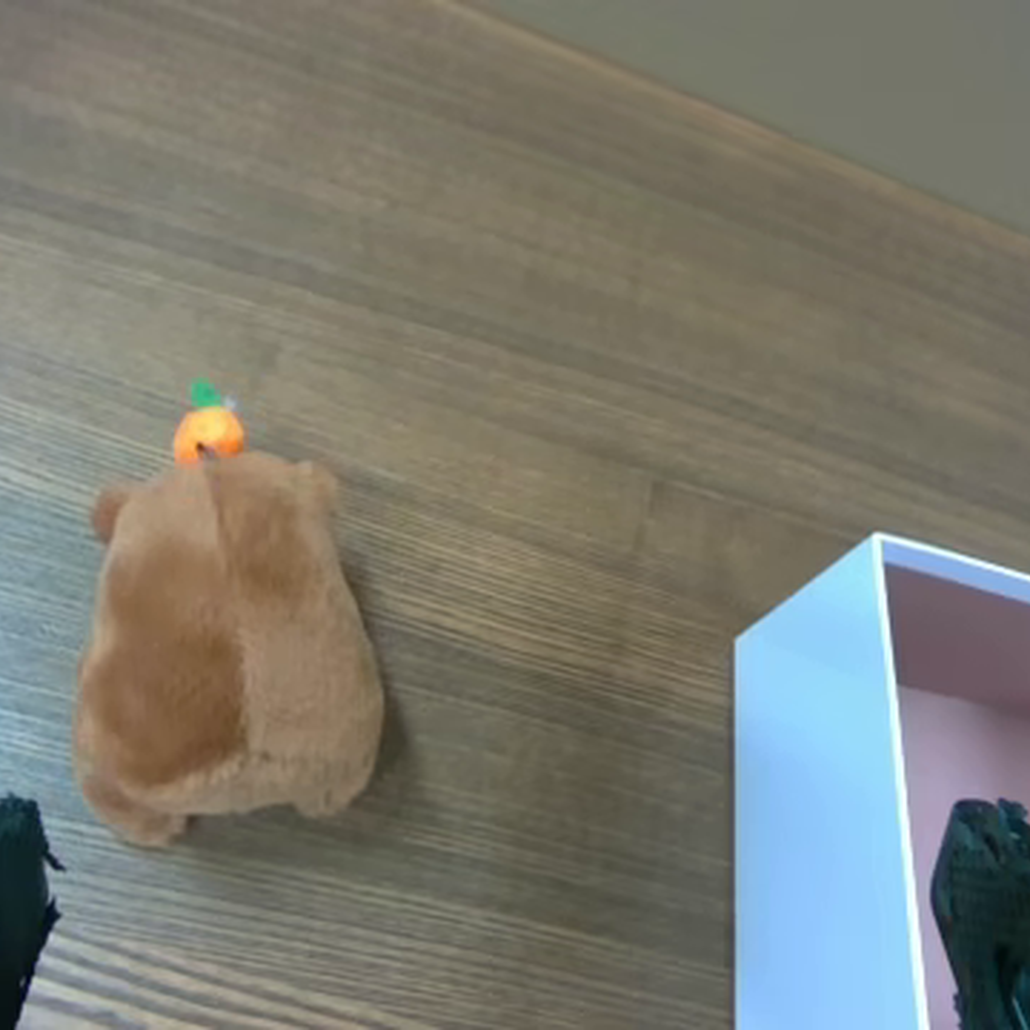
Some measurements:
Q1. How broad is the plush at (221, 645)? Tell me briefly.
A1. Approximately 70 millimetres.

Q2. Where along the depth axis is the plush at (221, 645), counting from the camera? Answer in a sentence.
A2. I'd estimate 219 millimetres.

